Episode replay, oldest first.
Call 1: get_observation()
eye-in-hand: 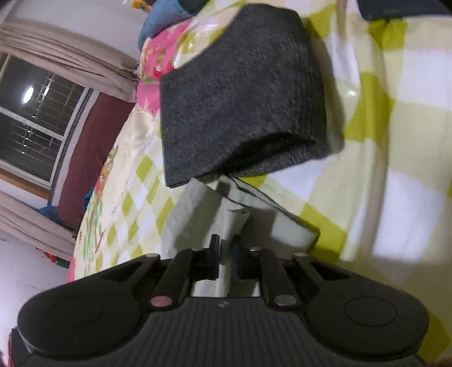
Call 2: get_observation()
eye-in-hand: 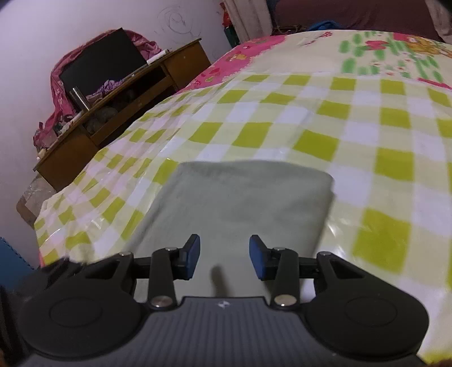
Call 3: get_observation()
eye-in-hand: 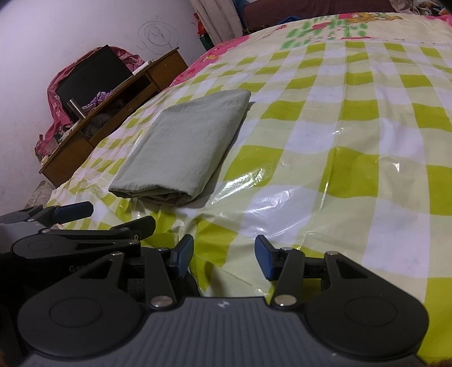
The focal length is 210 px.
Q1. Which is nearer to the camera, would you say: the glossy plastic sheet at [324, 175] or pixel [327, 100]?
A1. The nearer one is the glossy plastic sheet at [324, 175].

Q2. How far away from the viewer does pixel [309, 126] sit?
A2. 0.231 meters from the camera.

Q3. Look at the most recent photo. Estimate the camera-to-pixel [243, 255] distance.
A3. It's about 0.165 meters away.

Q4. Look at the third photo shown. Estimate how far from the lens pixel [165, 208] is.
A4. It's roughly 0.273 meters from the lens.

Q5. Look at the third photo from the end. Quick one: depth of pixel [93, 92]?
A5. 1.621 meters or so.

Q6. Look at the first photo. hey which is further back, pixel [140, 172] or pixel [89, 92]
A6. Pixel [89, 92] is farther.

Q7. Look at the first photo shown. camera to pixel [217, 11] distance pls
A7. Depth: 0.317 meters.

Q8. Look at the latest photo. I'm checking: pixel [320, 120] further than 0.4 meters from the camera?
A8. no

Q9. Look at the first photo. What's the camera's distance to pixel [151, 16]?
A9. Its depth is about 0.448 meters.

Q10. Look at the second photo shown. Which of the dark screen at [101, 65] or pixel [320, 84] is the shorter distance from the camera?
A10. Pixel [320, 84] is closest.

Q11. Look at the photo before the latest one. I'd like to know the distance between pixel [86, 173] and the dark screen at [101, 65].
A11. I'd say 1.028 meters.

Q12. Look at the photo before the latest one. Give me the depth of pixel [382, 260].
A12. I'd estimate 0.131 meters.

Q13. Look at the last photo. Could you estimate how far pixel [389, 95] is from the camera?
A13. Roughly 0.197 meters from the viewpoint.

